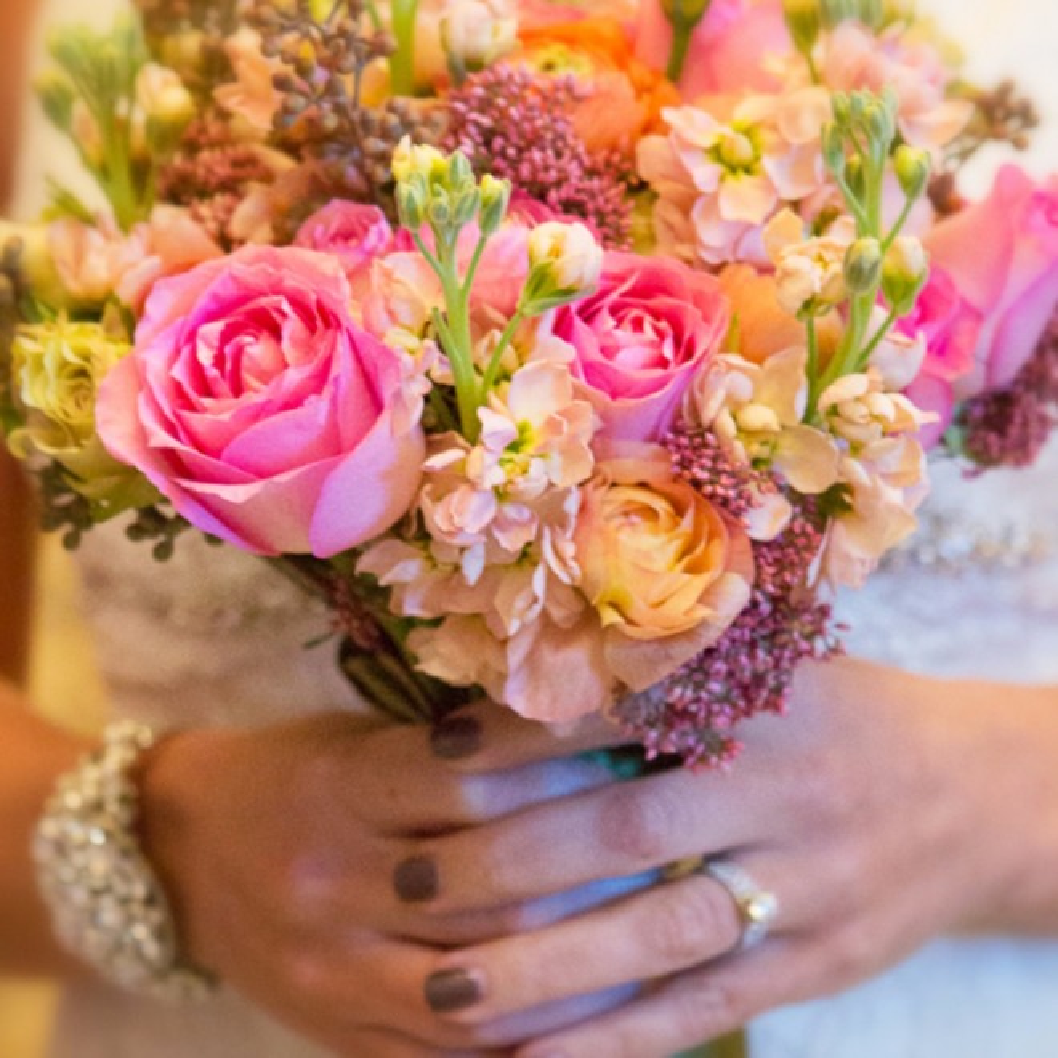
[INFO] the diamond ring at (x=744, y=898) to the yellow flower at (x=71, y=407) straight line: 18.6 cm
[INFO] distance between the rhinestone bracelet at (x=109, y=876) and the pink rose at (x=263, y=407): 21.3 cm
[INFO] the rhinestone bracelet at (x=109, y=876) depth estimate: 49.9 cm
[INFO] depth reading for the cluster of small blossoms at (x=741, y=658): 35.6 cm
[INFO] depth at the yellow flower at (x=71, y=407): 36.1 cm
